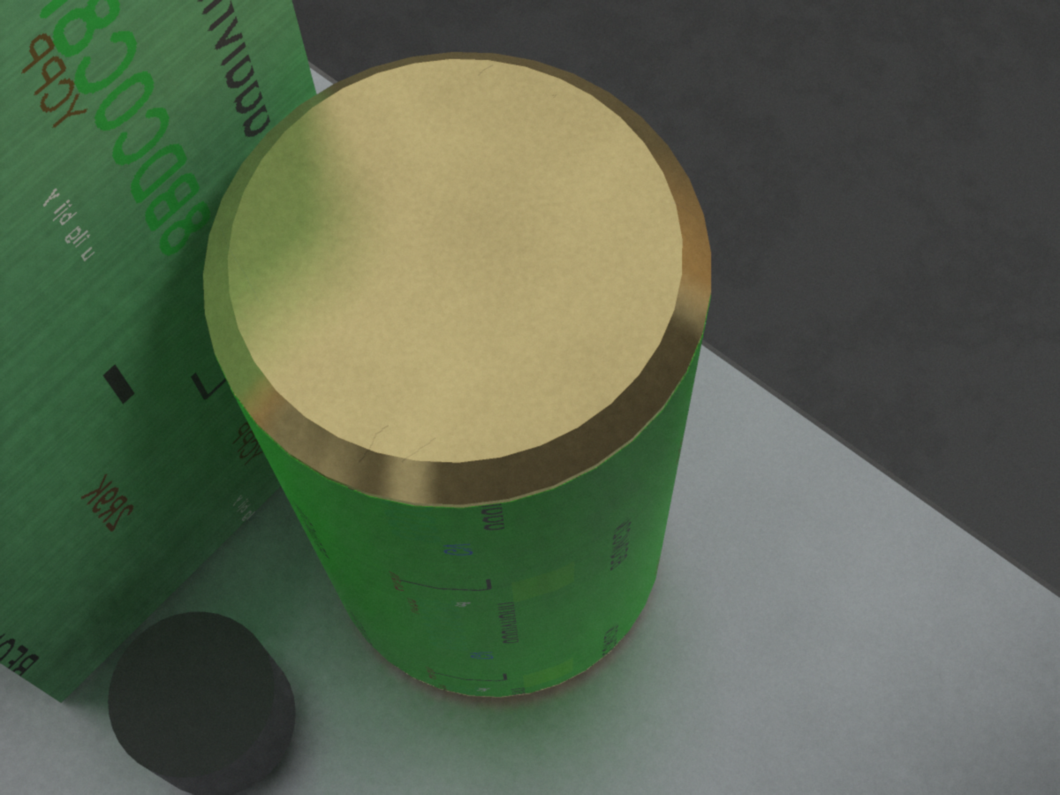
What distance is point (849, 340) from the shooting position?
3.364 ft

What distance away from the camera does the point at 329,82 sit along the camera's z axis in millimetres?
349

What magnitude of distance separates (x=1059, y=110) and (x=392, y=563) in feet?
3.259

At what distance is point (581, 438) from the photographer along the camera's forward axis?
18.4 centimetres

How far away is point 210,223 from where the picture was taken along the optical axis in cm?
22.3

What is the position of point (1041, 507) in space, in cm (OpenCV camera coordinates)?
(32.9, 7.1, 97.7)

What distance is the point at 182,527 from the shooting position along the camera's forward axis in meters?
0.285

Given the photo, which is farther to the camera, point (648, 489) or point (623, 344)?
point (648, 489)

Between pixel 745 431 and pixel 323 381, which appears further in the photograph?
pixel 745 431

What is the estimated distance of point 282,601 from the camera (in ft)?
0.989

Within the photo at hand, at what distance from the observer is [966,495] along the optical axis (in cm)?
98.1

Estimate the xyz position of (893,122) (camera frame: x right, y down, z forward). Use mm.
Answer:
(262, -198, 1091)

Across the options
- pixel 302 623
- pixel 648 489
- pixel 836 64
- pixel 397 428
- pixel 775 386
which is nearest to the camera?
pixel 397 428

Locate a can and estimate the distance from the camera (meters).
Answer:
[468,355], 0.187 meters

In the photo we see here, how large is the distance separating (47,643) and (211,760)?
37 millimetres

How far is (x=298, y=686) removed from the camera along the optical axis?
29.5cm

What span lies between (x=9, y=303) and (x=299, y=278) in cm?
3.9
